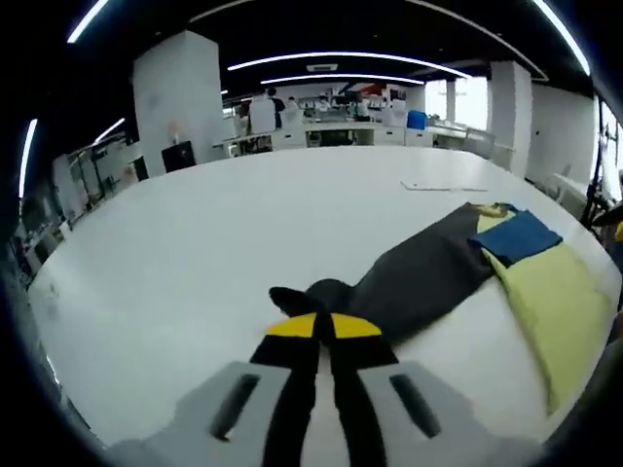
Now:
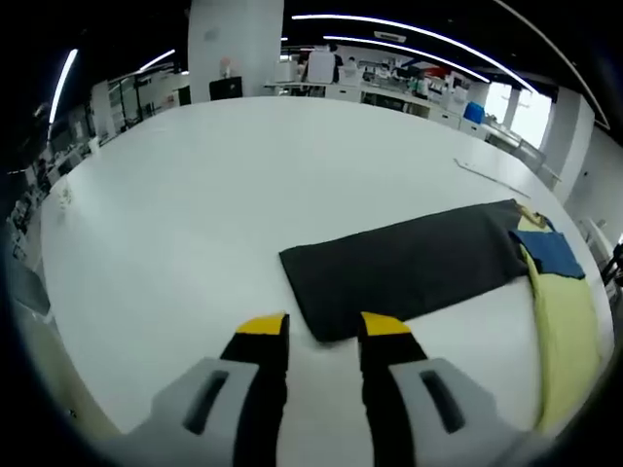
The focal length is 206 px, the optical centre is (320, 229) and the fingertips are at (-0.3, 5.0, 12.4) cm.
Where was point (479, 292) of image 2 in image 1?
[450, 308]
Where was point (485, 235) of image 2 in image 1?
[444, 254]
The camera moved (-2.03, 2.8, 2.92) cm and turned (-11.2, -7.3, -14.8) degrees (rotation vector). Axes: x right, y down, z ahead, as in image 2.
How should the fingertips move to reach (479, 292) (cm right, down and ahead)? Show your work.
Match in image 1: (450, 308)
Lens distortion: too large to triangulate
Depth ≈ 15.2 cm
Right of the camera ≈ 15.8 cm
Down from the camera ≈ 6.2 cm
From the fingertips = (right, down, depth) − fingertips = (15.8, 6.2, 15.2) − (-0.3, 5.0, 12.4) = (16.1, 1.2, 2.8) cm
Between the fingers? no
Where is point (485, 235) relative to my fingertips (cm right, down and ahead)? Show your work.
Match in image 1: (444, 254)
Lens distortion: too large to triangulate
Depth ≈ 21.0 cm
Right of the camera ≈ 22.0 cm
Down from the camera ≈ 0.9 cm
From the fingertips = (right, down, depth) − fingertips = (22.0, 0.9, 21.0) − (-0.3, 5.0, 12.4) = (22.3, -4.1, 8.6) cm
Between the fingers? no
